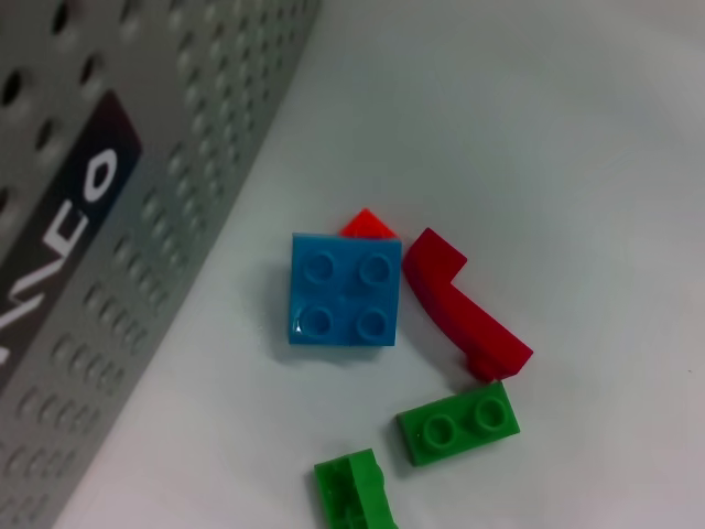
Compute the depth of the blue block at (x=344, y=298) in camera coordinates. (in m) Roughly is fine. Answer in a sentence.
Along the camera's viewing axis, the blue block at (x=344, y=298) is 0.19 m out.

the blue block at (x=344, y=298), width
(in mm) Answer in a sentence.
The span of the blue block at (x=344, y=298) from edge to edge is 30 mm.

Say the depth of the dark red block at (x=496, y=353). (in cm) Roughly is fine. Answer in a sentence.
The dark red block at (x=496, y=353) lies at roughly 19 cm from the camera.

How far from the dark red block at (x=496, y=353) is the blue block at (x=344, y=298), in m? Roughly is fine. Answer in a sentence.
The direct distance between the blue block at (x=344, y=298) and the dark red block at (x=496, y=353) works out to 0.05 m.

